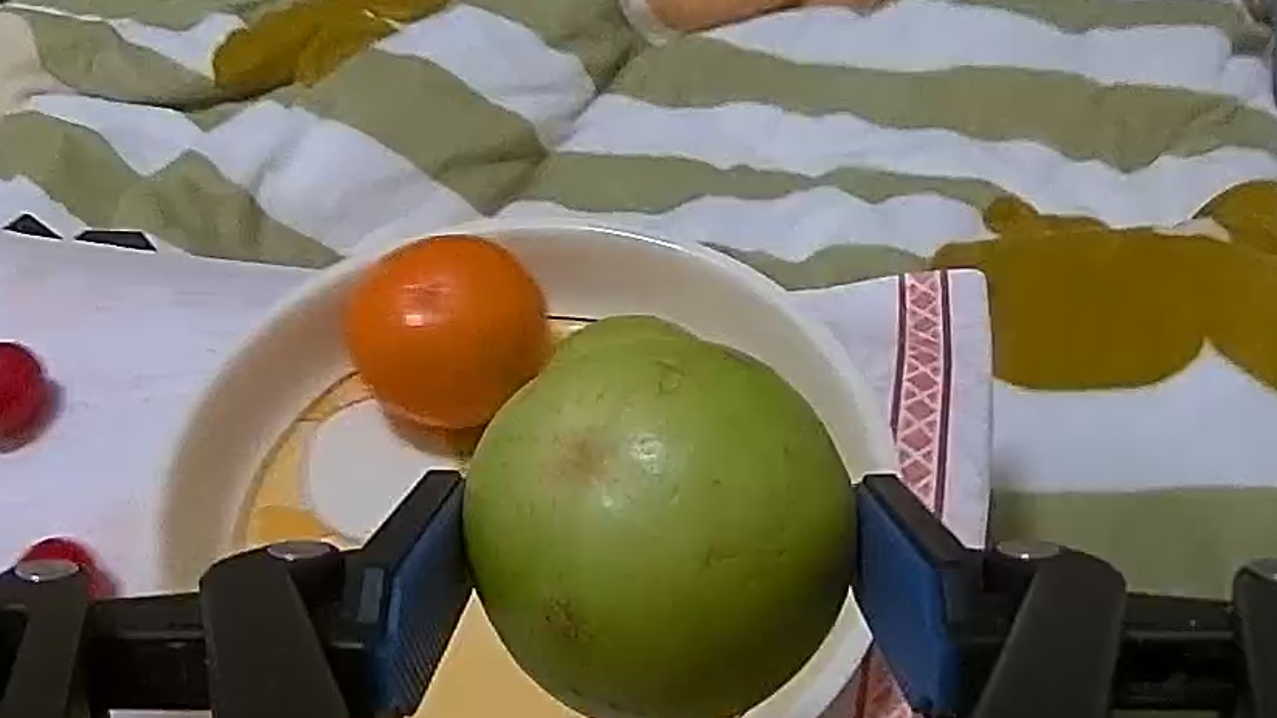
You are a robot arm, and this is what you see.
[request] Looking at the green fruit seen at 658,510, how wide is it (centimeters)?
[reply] 4 cm
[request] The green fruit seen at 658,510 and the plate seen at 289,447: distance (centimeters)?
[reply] 24 cm
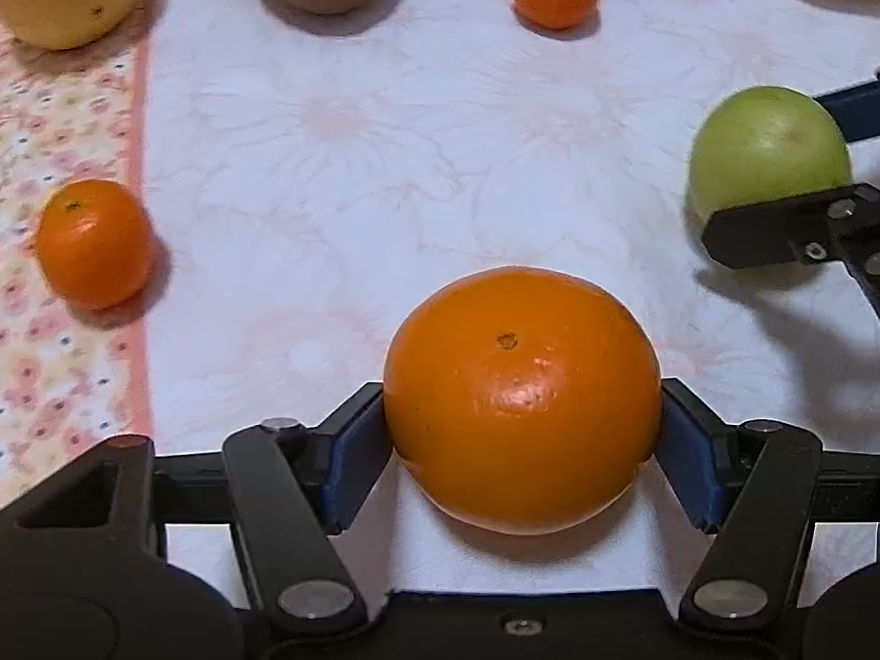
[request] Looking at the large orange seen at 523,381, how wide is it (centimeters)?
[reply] 5 cm
